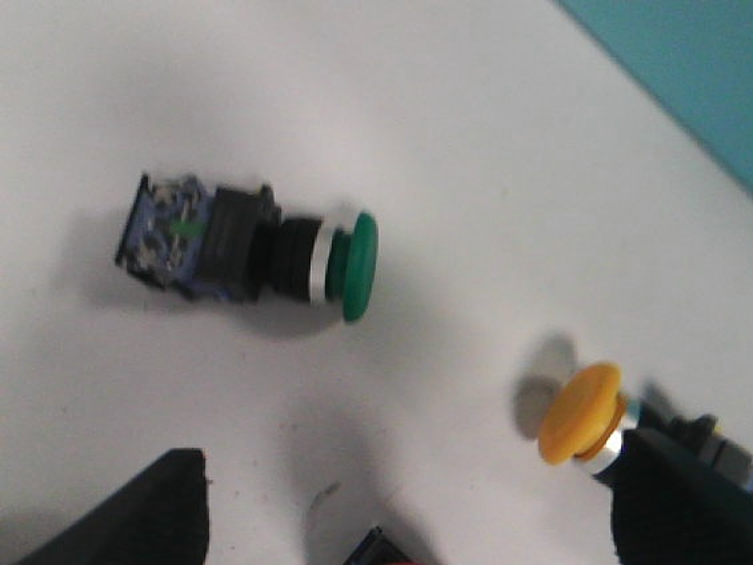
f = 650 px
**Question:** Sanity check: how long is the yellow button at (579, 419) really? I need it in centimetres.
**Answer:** It measures roughly 3.6 centimetres.

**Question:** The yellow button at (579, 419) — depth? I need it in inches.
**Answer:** Somewhere near 7.7 inches.

